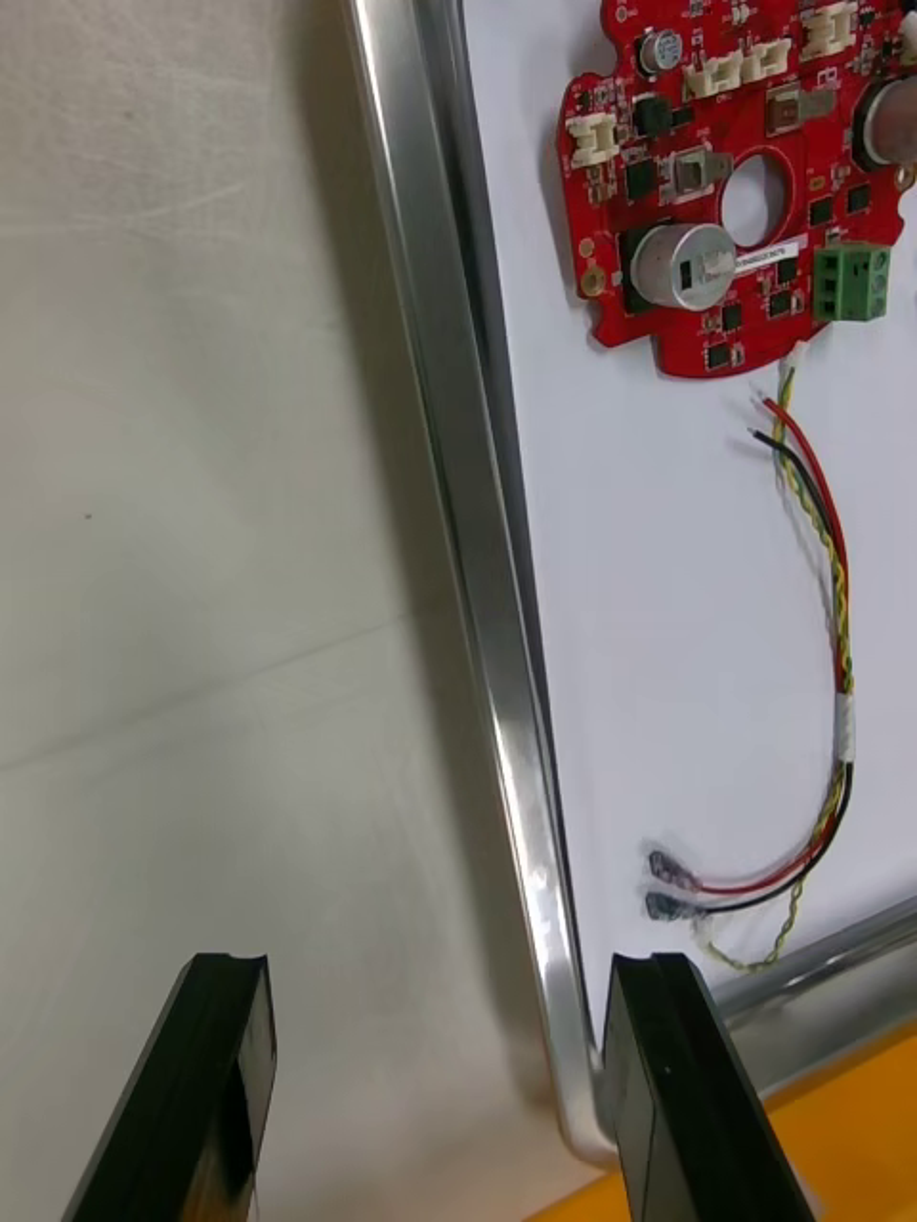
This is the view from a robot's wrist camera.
In the actual world, the metal tray @ x=415, y=73 is how far from the silvery round component @ x=696, y=270?
A. 6.6 cm
B. 3.6 cm
C. 1.1 cm
D. 1.9 cm
A
In the real world, how wide is the silvery round component @ x=696, y=270?
2.1 cm
What's the camera's distance to the red circuit board?
A. 37.2 cm
B. 15.9 cm
C. 10.4 cm
D. 24.3 cm
B
